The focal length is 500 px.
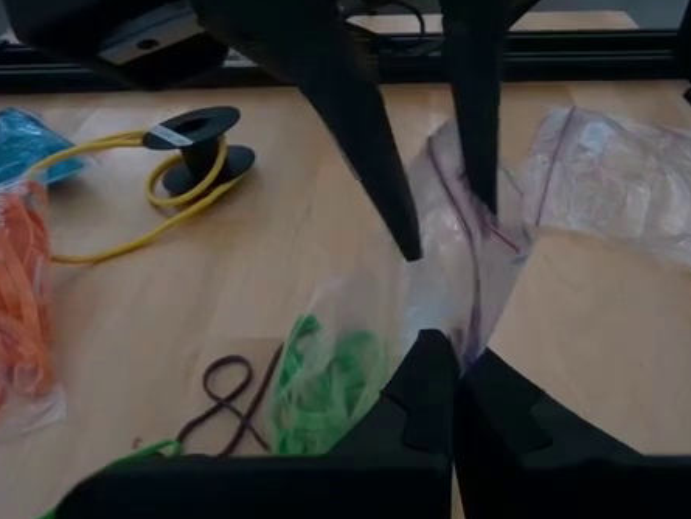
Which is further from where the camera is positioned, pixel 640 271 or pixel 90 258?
pixel 90 258

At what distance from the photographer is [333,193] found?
357mm

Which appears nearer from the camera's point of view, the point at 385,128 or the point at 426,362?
the point at 426,362

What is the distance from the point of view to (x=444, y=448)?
59mm

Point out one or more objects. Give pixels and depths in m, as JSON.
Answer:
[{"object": "black spool", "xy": [194, 154], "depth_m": 0.357}]

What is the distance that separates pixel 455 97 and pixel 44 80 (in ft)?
1.689

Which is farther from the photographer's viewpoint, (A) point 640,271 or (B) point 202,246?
(B) point 202,246

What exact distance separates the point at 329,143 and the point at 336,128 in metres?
0.287

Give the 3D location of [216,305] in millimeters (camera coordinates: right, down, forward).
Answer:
(-71, 26, 292)

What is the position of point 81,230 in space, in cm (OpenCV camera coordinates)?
(-17.4, -1.9, 35.7)

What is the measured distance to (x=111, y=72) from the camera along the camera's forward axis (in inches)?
6.34

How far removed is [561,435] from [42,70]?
0.580 metres

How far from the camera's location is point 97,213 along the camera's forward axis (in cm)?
36.8

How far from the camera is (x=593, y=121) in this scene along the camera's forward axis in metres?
0.385

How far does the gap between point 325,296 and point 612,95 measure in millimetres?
329

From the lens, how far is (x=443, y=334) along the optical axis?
0.334 feet

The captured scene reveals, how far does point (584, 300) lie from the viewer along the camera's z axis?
264 millimetres

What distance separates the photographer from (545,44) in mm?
466
